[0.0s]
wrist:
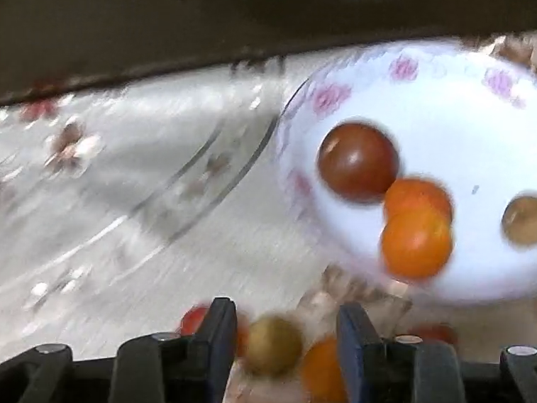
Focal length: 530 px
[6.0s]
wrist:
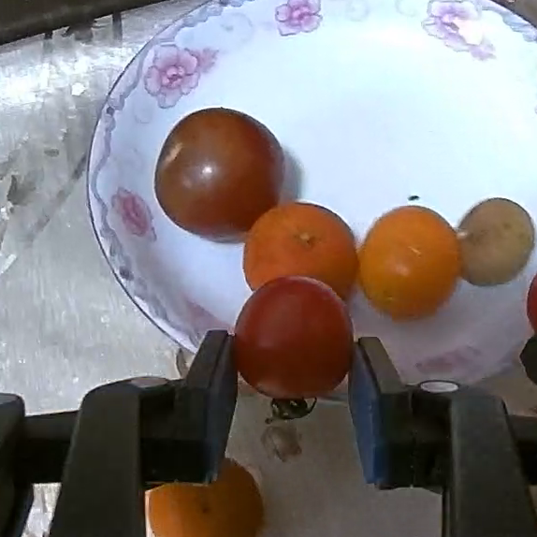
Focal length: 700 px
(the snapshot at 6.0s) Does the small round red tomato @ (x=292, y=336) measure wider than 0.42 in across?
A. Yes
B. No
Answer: A
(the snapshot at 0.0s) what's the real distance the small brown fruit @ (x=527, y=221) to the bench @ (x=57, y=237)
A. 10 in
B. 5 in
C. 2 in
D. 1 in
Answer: A
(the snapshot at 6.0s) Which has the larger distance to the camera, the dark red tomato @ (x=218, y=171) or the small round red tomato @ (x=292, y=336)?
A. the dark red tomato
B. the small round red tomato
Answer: A
